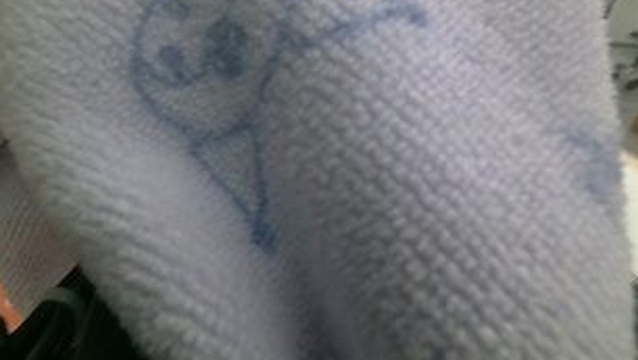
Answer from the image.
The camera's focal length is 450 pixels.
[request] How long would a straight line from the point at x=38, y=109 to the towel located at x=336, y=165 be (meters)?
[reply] 0.039
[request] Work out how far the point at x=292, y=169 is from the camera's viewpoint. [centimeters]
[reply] 5.3
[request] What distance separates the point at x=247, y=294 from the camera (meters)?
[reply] 0.056
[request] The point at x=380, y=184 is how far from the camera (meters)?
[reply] 0.049
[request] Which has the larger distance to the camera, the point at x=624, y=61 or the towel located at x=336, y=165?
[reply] point at x=624, y=61
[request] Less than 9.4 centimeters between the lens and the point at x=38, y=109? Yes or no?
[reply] yes
